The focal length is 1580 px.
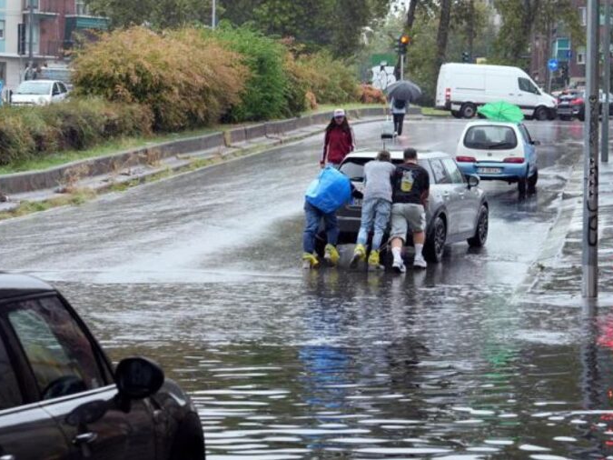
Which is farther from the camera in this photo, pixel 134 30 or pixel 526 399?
pixel 134 30

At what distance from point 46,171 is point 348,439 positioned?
64.4 ft

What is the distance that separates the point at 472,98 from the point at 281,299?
48.9 metres

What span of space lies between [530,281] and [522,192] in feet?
41.1

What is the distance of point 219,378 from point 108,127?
23.0m

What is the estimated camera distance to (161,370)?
5.88 metres

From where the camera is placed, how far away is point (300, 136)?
43875 mm

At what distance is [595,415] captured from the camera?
1046 cm

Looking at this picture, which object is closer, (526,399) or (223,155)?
(526,399)

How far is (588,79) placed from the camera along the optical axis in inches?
696

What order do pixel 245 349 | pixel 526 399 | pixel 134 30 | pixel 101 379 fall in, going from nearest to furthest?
pixel 101 379
pixel 526 399
pixel 245 349
pixel 134 30

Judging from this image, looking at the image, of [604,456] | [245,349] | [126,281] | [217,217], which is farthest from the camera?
[217,217]

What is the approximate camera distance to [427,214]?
71.4 ft

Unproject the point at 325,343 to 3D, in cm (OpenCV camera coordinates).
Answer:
(17, 102, 1420)

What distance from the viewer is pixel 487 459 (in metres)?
9.05

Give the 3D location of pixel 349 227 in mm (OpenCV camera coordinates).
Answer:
(592, -31, 21863)

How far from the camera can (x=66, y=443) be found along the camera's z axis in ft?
17.5

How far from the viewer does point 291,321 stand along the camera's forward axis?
15812 mm

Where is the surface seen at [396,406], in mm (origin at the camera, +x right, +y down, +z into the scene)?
(617, 1213, 10832)

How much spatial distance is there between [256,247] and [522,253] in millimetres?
3907

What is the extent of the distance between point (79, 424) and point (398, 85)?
3772 cm

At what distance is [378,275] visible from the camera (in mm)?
20396

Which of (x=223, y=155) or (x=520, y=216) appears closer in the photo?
(x=520, y=216)
